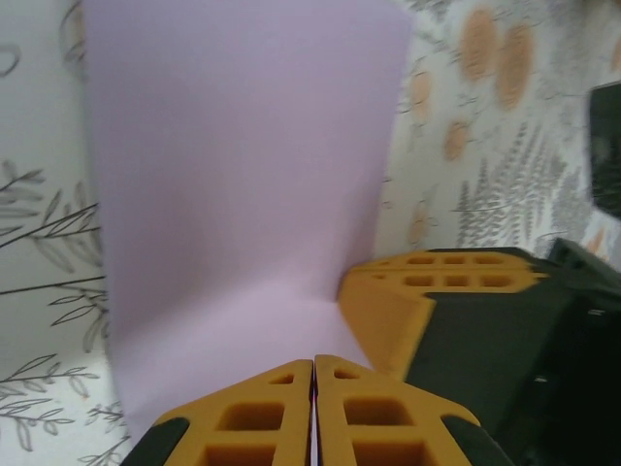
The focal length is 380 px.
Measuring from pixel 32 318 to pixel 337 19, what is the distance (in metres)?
0.107

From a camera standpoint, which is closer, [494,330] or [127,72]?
[127,72]

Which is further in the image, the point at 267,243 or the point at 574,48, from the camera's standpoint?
the point at 574,48

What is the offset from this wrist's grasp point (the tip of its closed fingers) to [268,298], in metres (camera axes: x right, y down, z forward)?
(-0.014, -0.014, 0.029)

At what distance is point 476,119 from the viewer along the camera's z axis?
17.7cm

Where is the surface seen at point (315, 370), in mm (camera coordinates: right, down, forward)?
(2, 30, 82)

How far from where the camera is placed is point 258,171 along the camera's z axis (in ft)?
0.348

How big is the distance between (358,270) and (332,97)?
0.063 meters

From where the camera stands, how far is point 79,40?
0.234 ft

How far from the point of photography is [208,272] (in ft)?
0.345

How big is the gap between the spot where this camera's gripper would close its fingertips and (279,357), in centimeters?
4.4

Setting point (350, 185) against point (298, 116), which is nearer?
point (298, 116)

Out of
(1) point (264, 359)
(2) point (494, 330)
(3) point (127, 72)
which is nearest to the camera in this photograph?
(3) point (127, 72)

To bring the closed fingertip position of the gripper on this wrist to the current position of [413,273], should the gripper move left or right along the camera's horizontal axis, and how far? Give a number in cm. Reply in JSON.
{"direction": "right", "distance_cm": 3.5}

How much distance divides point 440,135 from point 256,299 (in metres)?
0.103

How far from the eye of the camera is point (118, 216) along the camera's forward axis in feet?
0.280

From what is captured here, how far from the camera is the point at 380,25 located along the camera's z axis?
0.120m

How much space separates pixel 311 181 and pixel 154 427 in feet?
0.264

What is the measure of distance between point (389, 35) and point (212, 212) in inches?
3.23

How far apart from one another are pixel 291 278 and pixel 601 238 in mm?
480

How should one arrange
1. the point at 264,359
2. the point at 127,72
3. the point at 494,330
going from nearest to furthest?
the point at 127,72 → the point at 494,330 → the point at 264,359

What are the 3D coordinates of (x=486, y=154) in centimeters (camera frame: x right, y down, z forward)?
(9.2, -4.0, 19.3)

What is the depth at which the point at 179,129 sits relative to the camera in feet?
0.291

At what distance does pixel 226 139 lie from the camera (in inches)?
3.82

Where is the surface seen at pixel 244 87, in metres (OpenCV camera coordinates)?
(-0.016, -0.037, 0.096)

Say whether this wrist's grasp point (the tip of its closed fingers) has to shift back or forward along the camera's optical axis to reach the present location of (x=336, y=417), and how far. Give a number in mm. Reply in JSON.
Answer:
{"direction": "back", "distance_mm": 30}

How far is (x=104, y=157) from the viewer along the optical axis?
3.15 inches
